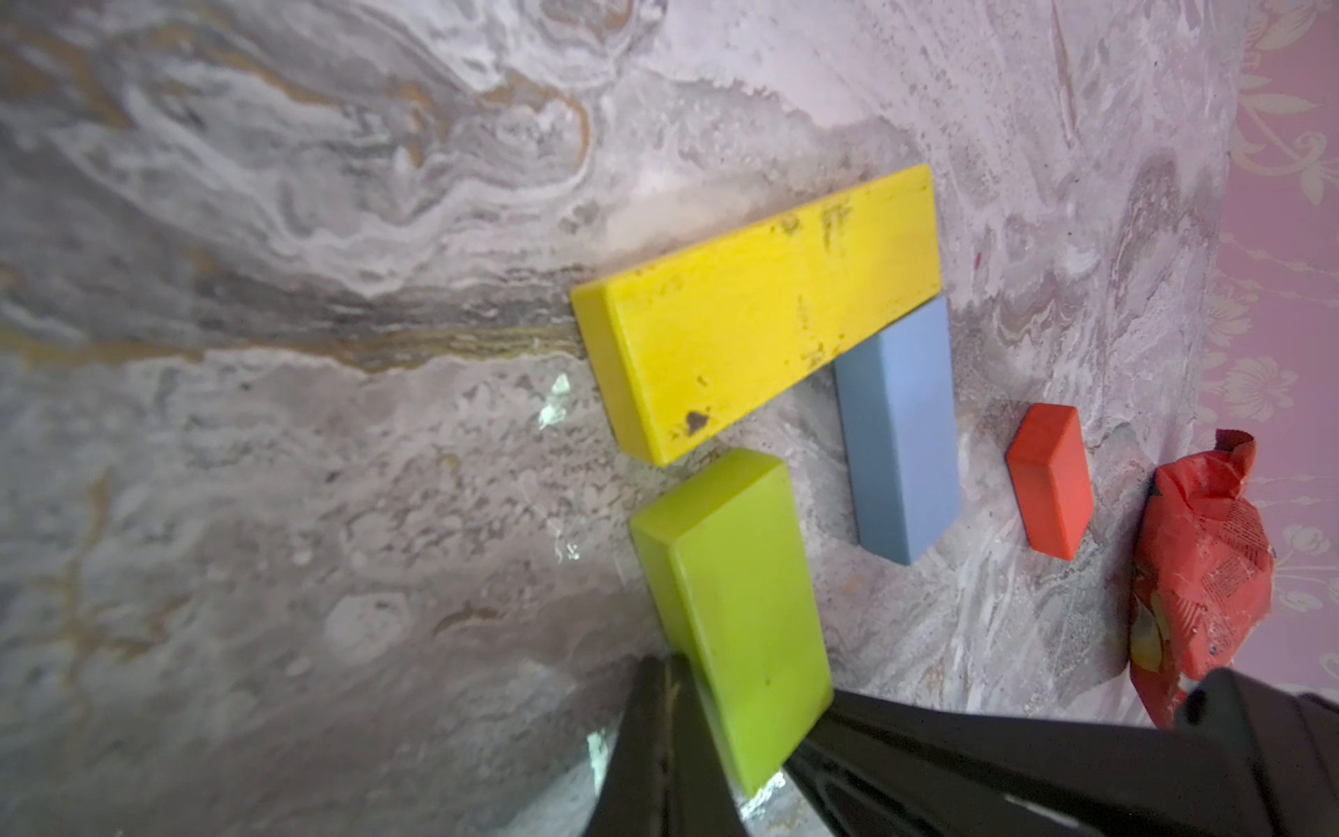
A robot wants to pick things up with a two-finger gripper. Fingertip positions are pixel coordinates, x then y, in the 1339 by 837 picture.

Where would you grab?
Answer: [[784, 92], [812, 444]]

